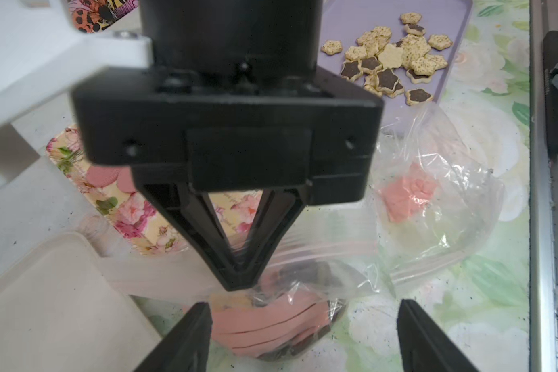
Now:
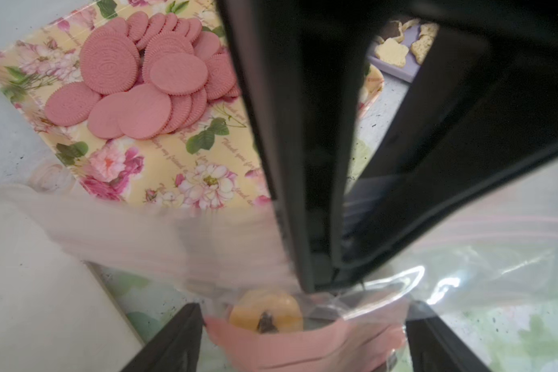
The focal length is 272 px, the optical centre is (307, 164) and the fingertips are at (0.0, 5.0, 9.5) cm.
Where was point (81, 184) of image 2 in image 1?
[114, 227]
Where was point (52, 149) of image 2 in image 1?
[93, 204]
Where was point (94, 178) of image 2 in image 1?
[122, 222]
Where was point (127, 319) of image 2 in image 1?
[149, 320]
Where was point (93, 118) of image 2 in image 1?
[120, 178]
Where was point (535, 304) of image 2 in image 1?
[447, 283]
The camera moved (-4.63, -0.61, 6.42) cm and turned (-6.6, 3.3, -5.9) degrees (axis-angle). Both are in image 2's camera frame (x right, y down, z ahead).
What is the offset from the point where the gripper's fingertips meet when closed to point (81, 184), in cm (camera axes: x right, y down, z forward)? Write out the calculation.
In image 1: (114, 227)
Lens distortion: small
Corrected for the turn = (114, 227) rotated by (6.6, -3.3, 5.9) degrees = (89, 175)
Disparity in y = 175 − 184 = -9 px, too small to triangulate
Estimated depth ≈ 18.1 cm
Right of the camera = (x − centre x) × depth / focal length = (81 − 307) × 18.1 / 272 = -15.0 cm
Down from the camera = (y − centre y) × depth / focal length = (184 − 164) × 18.1 / 272 = 1.3 cm
From the fingertips = (right, down, depth) − fingertips = (-15.0, 1.3, 18.1) − (0.0, 5.0, 9.5) = (-15.0, -3.7, 8.6) cm
Between the fingers? no
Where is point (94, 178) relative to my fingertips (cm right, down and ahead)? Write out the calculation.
In image 1: (122, 222)
Lens distortion: small
Corrected for the turn = (122, 222) rotated by (6.6, -3.3, 5.9) degrees = (97, 171)
Disparity in y = 171 − 178 = -7 px, too small to triangulate
Estimated depth ≈ 19.2 cm
Right of the camera = (x − centre x) × depth / focal length = (94 − 307) × 19.2 / 272 = -15.0 cm
Down from the camera = (y − centre y) × depth / focal length = (178 − 164) × 19.2 / 272 = 1.0 cm
From the fingertips = (right, down, depth) − fingertips = (-15.0, 1.0, 19.2) − (0.0, 5.0, 9.5) = (-15.0, -4.0, 9.7) cm
Between the fingers? no
